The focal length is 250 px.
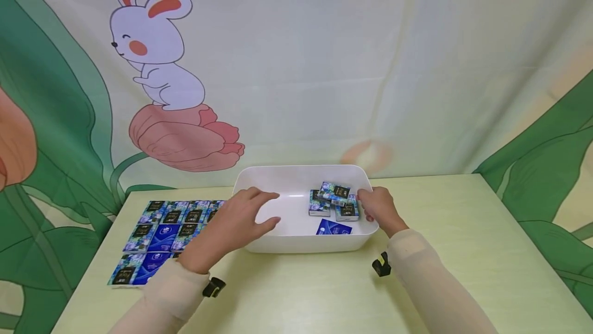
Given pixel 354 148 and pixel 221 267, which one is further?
pixel 354 148

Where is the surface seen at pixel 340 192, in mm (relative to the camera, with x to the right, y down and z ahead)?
(90, 72, 603)

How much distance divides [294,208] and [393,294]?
0.960 ft

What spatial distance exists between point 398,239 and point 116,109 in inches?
22.62

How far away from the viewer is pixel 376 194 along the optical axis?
0.498 meters

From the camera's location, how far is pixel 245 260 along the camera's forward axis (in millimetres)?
549

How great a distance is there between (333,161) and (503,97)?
385 millimetres

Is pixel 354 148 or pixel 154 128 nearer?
pixel 154 128

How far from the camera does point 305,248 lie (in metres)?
0.548

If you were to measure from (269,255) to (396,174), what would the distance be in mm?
418

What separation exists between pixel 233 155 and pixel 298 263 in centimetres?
31.2

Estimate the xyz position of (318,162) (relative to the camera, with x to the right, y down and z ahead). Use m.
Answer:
(0.041, -0.010, 0.636)

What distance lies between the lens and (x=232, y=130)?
0.532 metres

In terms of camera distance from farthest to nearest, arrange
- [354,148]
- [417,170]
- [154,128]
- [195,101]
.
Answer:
[417,170] → [354,148] → [154,128] → [195,101]

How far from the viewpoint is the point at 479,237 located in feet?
1.949

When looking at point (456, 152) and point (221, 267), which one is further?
point (456, 152)

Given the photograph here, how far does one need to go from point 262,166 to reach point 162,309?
0.390 m

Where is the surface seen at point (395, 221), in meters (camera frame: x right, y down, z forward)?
(0.165, 0.110, 0.442)

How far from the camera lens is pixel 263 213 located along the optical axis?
60.5cm

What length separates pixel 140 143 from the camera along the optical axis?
1.792 ft

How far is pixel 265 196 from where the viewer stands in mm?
440

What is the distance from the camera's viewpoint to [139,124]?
50.4cm

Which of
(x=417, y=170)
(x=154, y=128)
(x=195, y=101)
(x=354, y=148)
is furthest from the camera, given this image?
(x=417, y=170)
